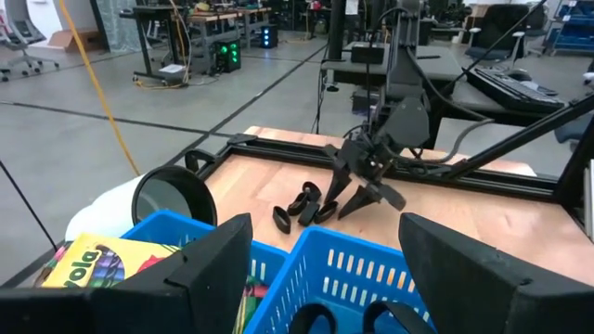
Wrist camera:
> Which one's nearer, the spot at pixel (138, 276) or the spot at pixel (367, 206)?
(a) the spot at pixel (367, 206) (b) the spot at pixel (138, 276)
(b) the spot at pixel (138, 276)
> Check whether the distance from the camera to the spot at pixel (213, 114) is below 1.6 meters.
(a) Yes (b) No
(b) No
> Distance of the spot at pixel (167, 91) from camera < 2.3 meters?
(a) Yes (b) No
(b) No
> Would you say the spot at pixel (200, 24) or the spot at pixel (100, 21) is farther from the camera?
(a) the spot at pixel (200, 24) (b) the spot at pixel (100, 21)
(b) the spot at pixel (100, 21)
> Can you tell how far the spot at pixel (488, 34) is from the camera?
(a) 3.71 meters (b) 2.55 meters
(a) 3.71 meters
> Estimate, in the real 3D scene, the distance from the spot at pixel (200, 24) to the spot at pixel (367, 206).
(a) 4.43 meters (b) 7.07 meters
(a) 4.43 meters
